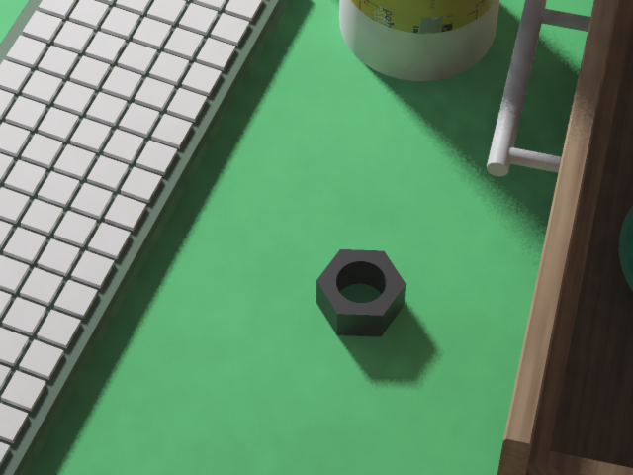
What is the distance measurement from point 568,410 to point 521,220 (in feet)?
0.412

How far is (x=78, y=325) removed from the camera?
0.993 meters

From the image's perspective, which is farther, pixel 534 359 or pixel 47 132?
pixel 47 132

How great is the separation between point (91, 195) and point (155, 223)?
3.7 cm

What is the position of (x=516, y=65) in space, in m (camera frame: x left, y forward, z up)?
(-0.101, 1.019, 0.087)

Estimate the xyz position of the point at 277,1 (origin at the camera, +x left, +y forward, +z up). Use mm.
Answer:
(22, 1117, 130)

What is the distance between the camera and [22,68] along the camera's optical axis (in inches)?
42.67

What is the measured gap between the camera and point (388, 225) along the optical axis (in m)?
1.049

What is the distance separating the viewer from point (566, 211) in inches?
36.00

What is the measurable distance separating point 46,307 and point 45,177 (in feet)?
0.262

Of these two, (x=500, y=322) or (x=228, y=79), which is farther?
(x=228, y=79)

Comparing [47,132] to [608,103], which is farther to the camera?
[47,132]

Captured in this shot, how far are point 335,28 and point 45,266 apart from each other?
0.227 meters

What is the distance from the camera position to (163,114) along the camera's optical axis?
107.1 cm

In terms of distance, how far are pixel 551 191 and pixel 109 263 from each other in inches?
9.27

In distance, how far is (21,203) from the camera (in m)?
1.033

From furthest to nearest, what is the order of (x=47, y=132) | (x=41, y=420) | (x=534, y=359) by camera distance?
1. (x=47, y=132)
2. (x=41, y=420)
3. (x=534, y=359)

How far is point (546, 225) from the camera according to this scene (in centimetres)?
105.0

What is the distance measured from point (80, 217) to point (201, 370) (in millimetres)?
104

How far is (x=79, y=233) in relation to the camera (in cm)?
102.3

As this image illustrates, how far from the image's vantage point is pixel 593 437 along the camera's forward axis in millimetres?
958

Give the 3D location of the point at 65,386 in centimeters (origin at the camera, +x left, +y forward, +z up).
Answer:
(12.1, 97.7, -7.2)

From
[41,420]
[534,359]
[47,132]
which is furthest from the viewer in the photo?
[47,132]
